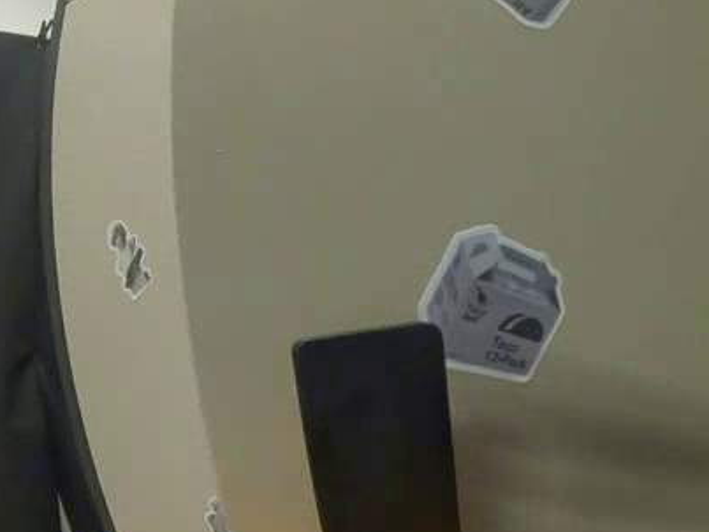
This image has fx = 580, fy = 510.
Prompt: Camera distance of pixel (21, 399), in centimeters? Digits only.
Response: 90.0

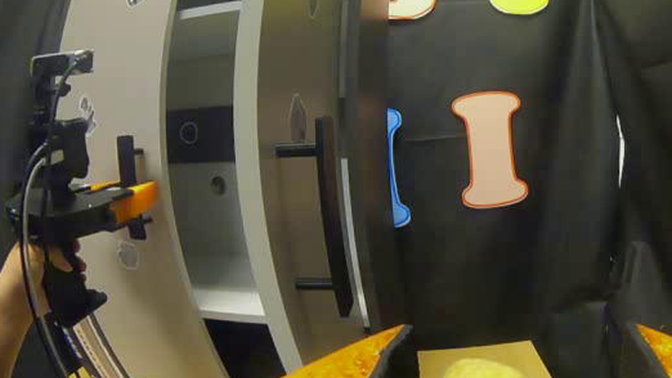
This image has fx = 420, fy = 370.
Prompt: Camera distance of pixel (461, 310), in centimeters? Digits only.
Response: 102.9

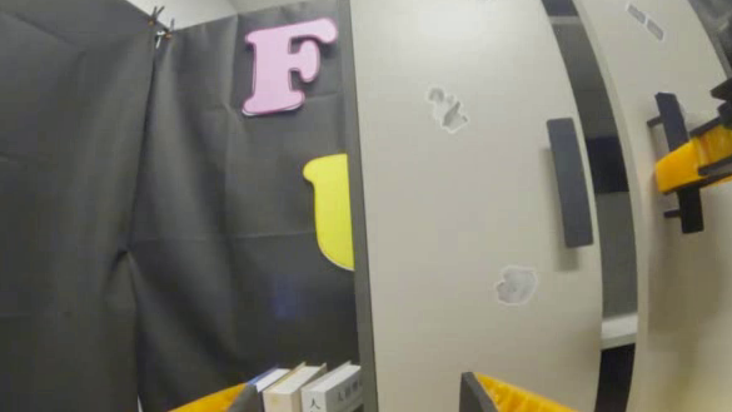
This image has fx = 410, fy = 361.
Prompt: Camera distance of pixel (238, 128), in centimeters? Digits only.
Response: 103.2

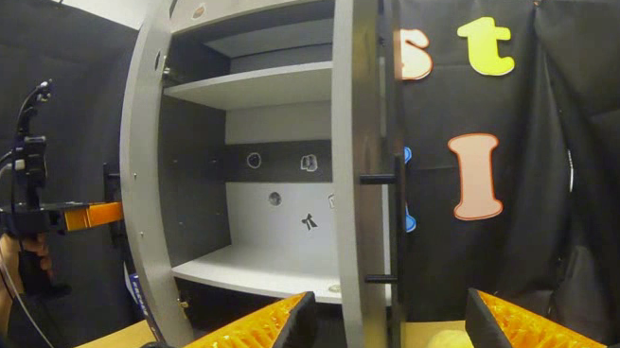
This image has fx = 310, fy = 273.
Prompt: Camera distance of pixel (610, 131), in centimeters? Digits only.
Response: 42.0

